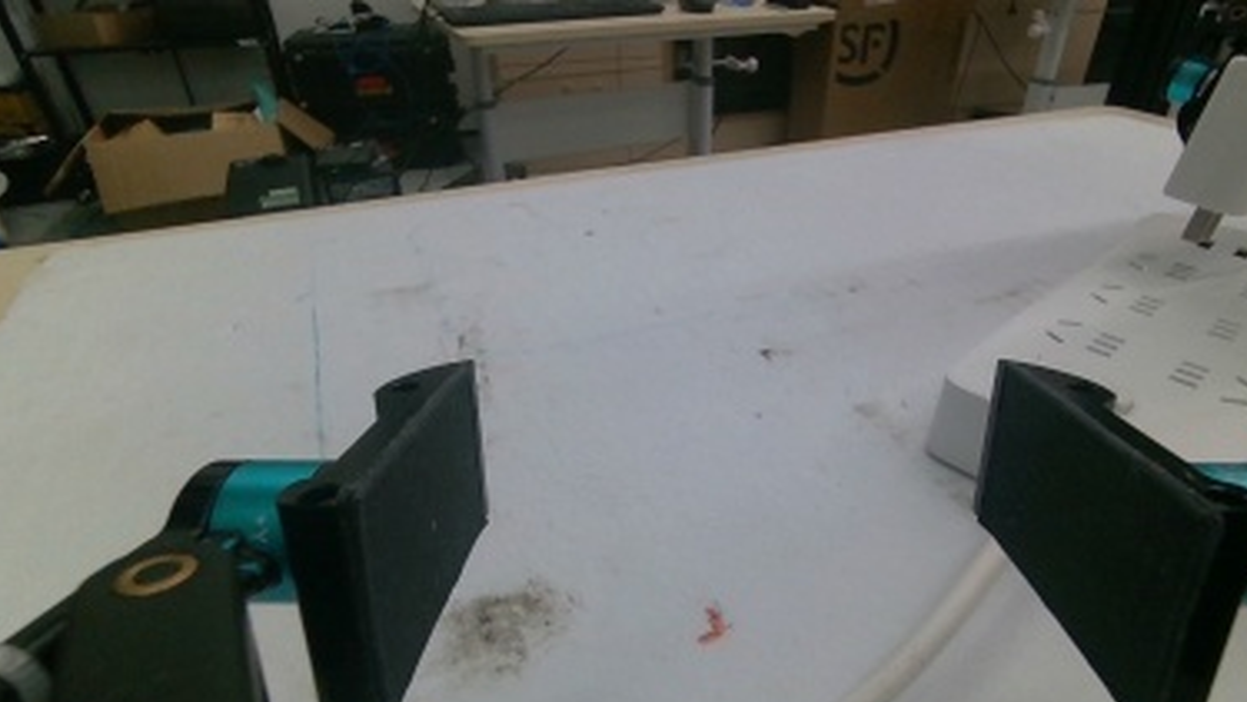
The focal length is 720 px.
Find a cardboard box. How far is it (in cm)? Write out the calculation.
Position in the image: (876, 61)
Endpoints: (796, 69), (952, 69)
Apparent size = 952 - 796 = 156 px
True size: about 56.4 cm
Distance = focal length * true size / apparent size = 720 * 56.4 / 156 = 260.3 cm
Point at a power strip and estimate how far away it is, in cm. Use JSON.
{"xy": [1198, 324], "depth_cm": 25.2}
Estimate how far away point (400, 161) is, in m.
2.479
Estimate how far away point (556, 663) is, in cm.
17.5
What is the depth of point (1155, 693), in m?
0.072
